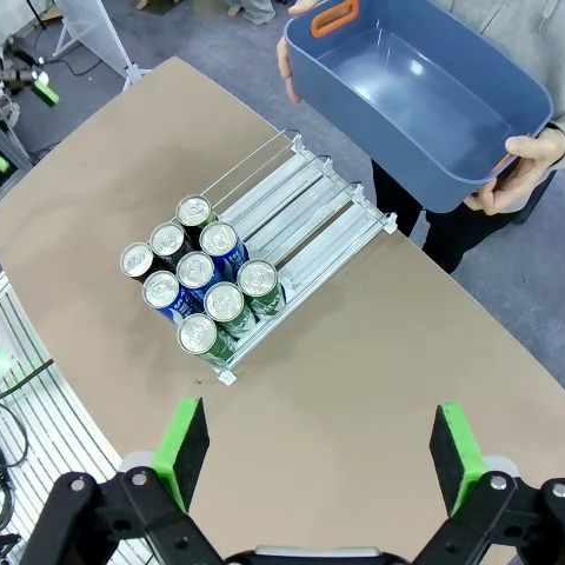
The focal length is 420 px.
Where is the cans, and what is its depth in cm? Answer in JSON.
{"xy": [201, 288], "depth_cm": 54.1}
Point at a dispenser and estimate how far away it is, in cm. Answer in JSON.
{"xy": [303, 206], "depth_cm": 71.4}
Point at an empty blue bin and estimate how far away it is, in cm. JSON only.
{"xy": [419, 88], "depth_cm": 50.7}
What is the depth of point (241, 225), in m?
0.707
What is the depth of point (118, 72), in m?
1.897
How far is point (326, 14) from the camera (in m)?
0.454
